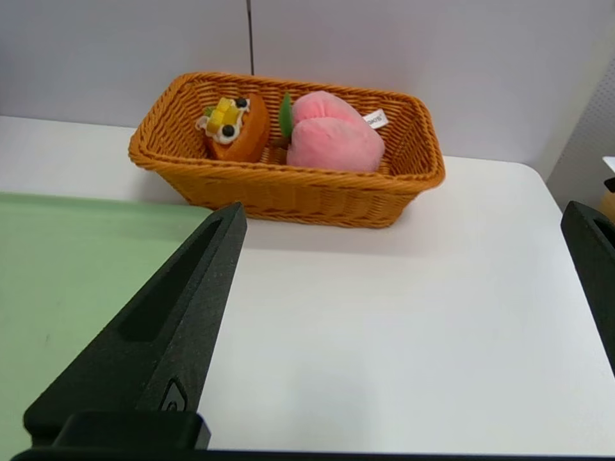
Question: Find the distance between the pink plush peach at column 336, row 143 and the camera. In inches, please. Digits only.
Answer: 16.0

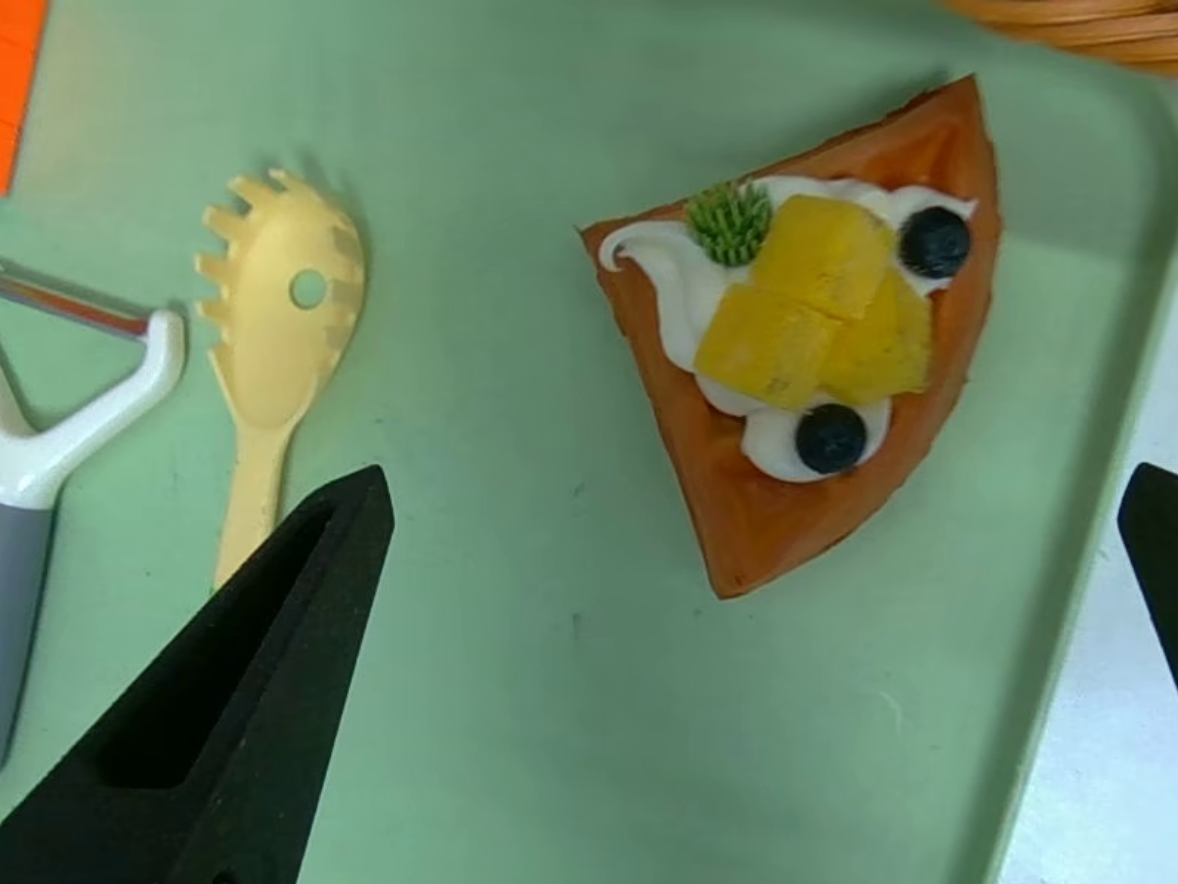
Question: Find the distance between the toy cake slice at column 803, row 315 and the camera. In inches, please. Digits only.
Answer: 6.6

